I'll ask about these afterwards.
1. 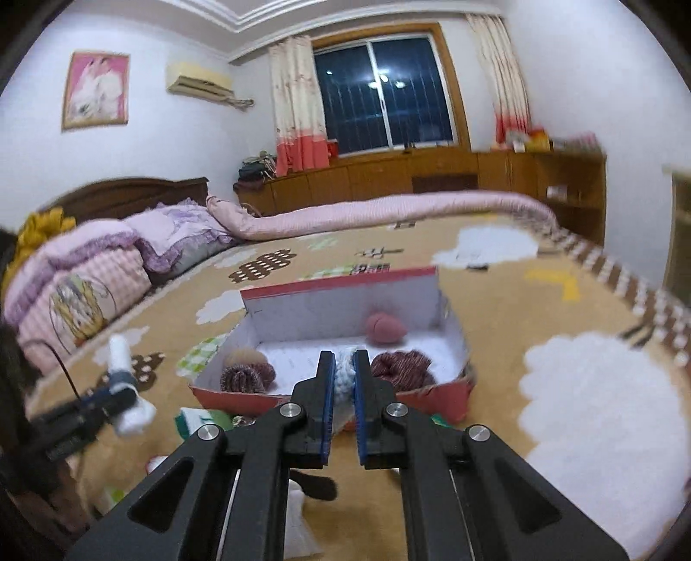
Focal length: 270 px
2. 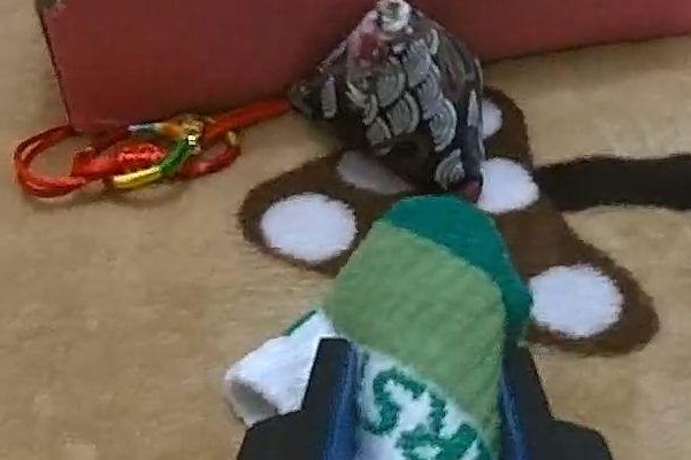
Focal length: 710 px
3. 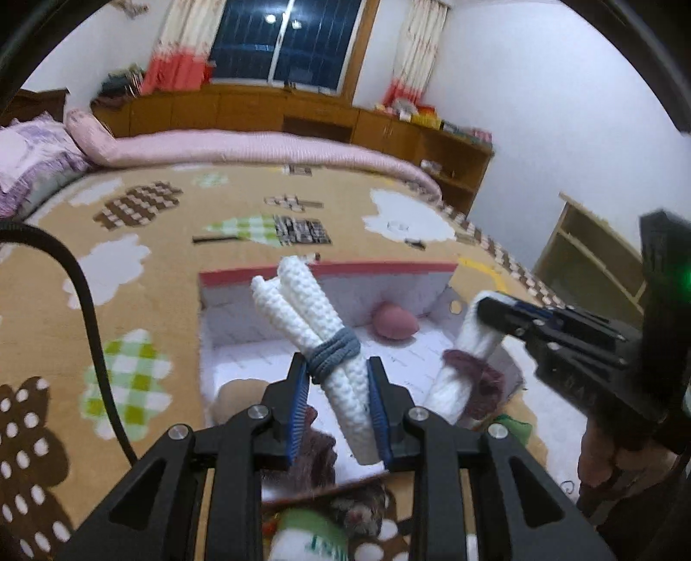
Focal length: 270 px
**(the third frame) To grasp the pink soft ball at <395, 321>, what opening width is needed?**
3.6 cm

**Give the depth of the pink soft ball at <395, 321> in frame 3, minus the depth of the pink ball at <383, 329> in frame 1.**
-4.3 cm

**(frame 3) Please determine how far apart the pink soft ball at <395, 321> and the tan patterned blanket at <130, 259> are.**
38.6 cm

